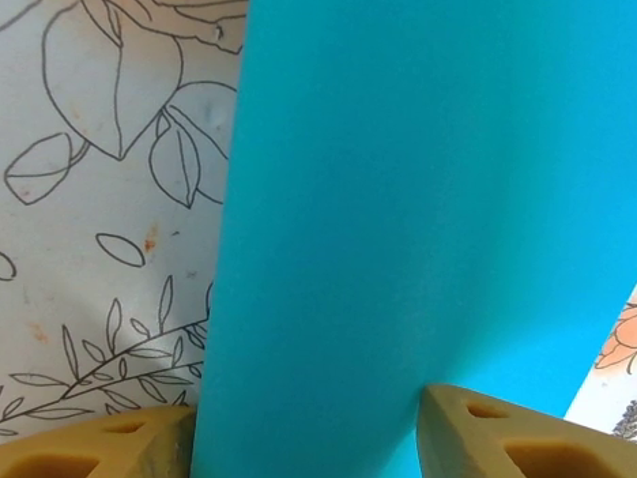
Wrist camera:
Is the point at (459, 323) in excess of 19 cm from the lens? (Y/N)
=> N
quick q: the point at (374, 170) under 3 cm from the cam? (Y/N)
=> N
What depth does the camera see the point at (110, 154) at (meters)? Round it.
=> 0.06 m
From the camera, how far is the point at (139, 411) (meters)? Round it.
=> 0.08 m
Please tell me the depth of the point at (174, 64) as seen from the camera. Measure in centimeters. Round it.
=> 6 cm
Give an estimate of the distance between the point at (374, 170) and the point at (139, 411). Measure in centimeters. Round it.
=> 5 cm
